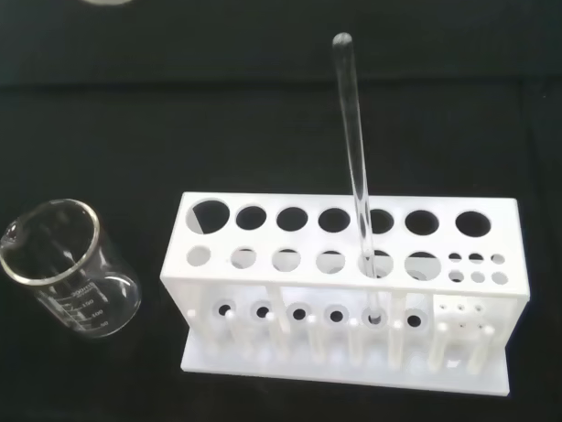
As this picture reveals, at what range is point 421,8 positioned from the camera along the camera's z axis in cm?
63.3

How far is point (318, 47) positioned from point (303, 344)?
13.65 inches

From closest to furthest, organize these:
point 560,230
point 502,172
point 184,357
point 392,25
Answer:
point 184,357 → point 560,230 → point 502,172 → point 392,25

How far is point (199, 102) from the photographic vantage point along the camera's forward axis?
58.6 centimetres

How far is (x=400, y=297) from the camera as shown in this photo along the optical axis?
0.35 meters

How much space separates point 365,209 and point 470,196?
0.665ft

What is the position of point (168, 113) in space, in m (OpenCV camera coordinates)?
(-0.116, -0.101, 0.581)

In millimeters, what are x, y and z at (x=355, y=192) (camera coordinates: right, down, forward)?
(40, -10, 300)

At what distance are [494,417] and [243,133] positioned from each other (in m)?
0.33

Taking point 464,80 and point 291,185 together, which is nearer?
point 291,185

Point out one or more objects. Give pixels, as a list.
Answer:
- clear empty beaker (69,268)
- thin glass rod (355,158)
- white test tube rack (348,296)

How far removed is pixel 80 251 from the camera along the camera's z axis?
0.42m

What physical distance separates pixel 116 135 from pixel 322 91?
215 mm

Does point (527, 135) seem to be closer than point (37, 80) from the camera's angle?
Yes

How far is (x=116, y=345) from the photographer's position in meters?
0.43

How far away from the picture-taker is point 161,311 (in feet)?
1.47

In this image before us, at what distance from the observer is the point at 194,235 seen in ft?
1.24

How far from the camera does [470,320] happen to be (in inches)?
15.47
